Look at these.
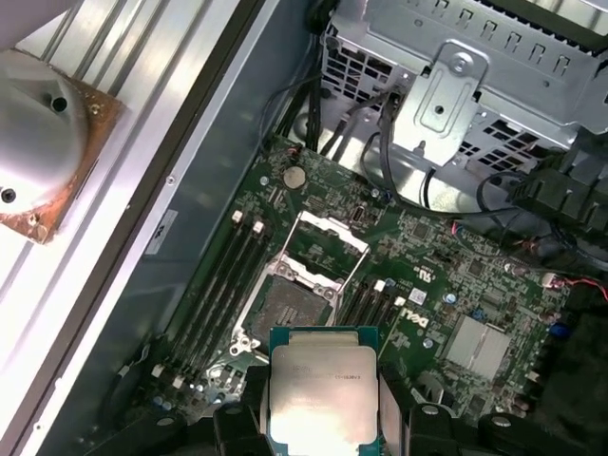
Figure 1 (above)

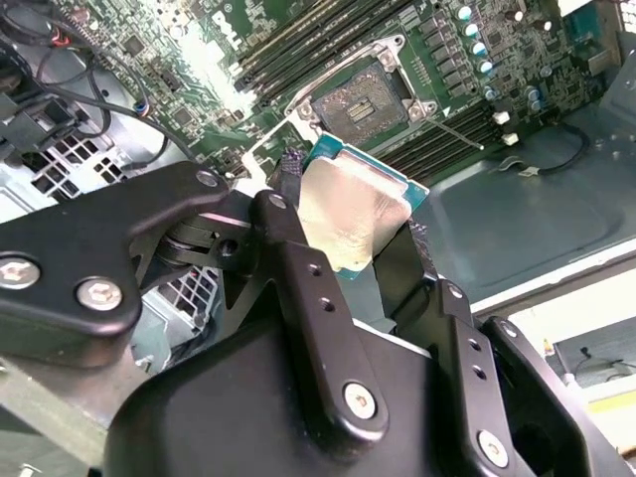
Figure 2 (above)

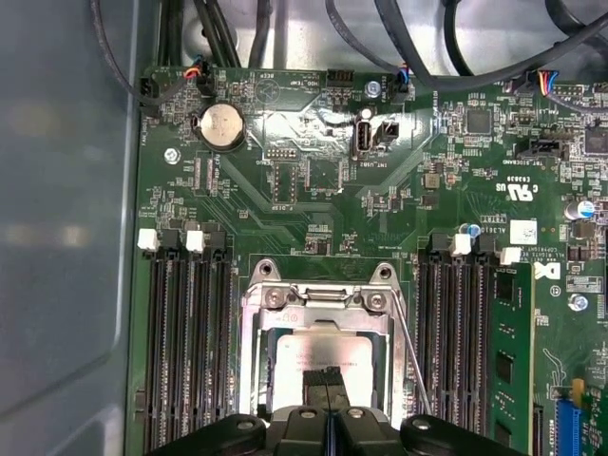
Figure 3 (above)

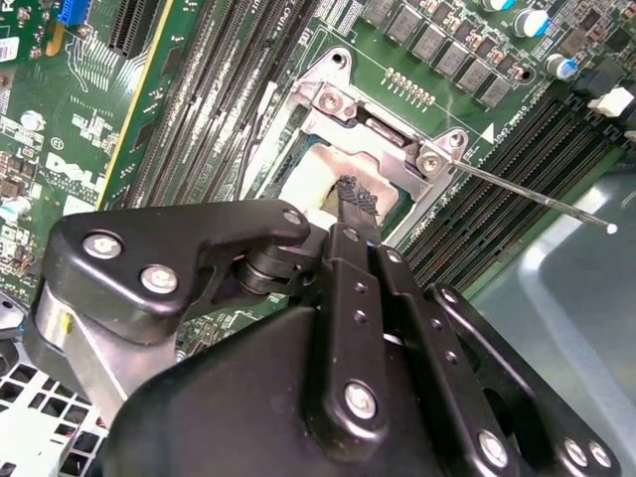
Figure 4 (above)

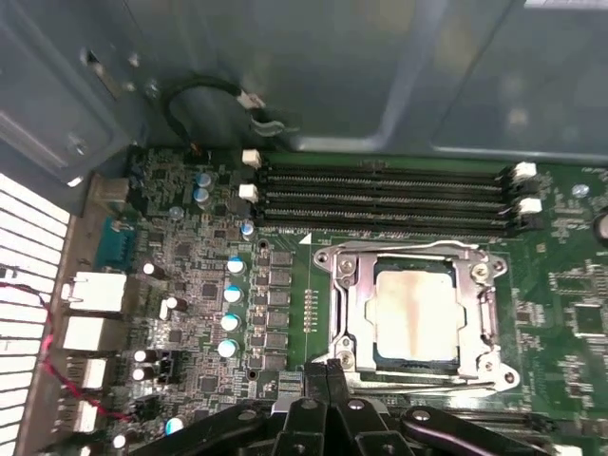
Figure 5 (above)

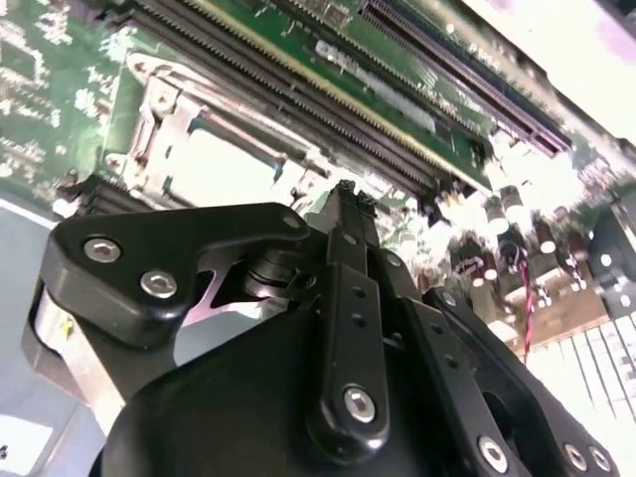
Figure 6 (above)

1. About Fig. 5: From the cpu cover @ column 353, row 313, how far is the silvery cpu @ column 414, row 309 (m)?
0.030 m
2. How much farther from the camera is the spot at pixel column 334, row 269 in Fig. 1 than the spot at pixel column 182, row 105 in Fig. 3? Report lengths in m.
0.156 m
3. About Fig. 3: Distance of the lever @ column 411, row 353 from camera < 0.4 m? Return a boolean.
true
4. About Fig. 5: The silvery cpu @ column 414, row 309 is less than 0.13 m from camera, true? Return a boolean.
false
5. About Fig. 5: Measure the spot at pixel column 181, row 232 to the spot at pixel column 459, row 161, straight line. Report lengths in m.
0.162 m
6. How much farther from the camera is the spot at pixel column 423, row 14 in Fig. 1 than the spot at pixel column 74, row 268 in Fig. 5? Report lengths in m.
0.096 m
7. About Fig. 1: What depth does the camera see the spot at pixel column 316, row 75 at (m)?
0.337 m
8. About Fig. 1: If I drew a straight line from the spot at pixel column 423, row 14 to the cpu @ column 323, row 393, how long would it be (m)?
0.262 m
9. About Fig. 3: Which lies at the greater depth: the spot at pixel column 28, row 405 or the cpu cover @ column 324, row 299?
the cpu cover @ column 324, row 299
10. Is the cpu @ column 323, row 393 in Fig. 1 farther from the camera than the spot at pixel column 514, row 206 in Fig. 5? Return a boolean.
false
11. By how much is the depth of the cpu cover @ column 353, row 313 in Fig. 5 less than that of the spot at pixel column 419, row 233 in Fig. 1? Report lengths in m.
0.151 m
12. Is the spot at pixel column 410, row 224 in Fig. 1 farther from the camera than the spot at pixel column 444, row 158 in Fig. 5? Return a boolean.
true
